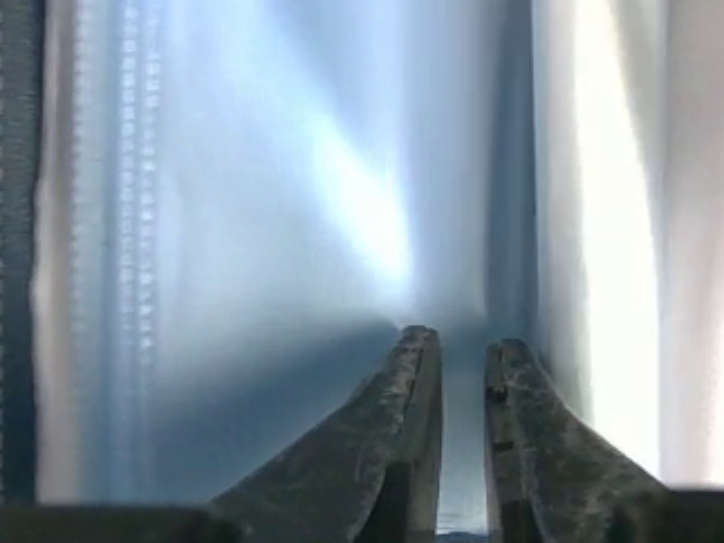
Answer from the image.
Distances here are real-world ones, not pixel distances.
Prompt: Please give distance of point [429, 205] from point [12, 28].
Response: Estimated: 62 mm.

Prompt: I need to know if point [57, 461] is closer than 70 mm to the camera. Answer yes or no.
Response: No

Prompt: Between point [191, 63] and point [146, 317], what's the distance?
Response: About 35 mm.

